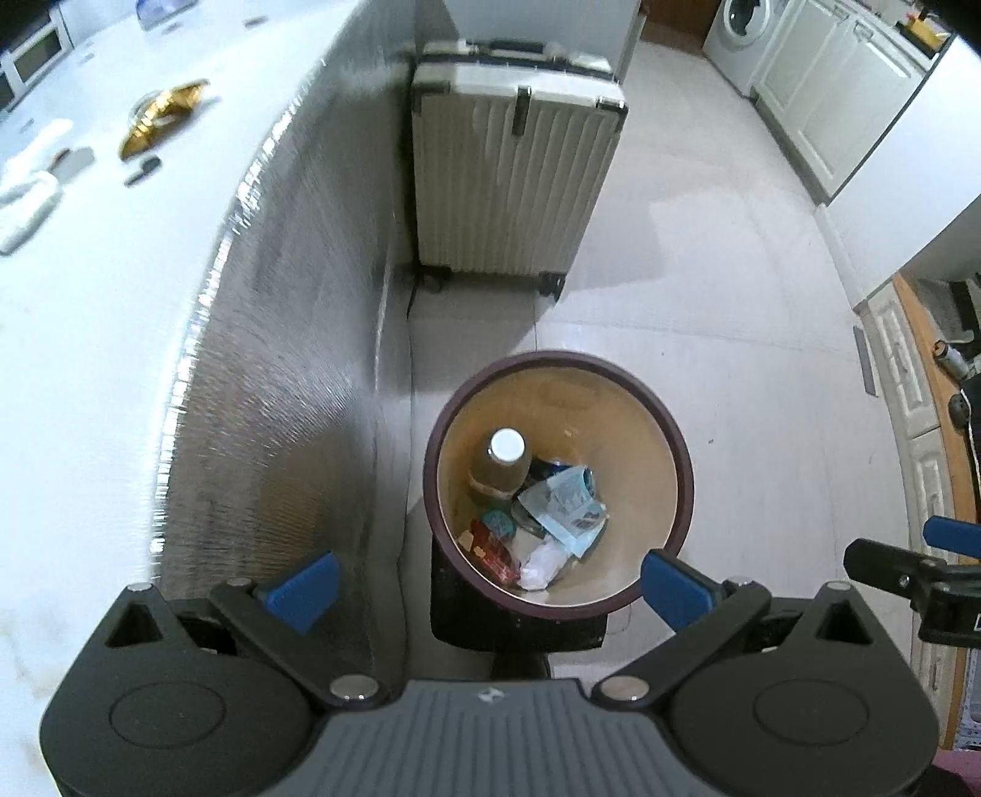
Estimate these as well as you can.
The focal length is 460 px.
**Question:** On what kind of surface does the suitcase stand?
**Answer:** A light-coloured tiled floor

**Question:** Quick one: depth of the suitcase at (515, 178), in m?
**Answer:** 0.704 metres

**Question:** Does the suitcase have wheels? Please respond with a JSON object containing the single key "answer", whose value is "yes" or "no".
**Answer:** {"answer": "yes"}

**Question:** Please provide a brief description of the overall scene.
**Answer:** A black gripper with blue pads is positioned above a round, open bin containing a bottle and assorted wrappers. To the left is a white tabletop with a few items on it, and a pale ribbed suitcase stands on the floor beyond the bin. White cabinets and a front-loading washing machine are visible in the background.

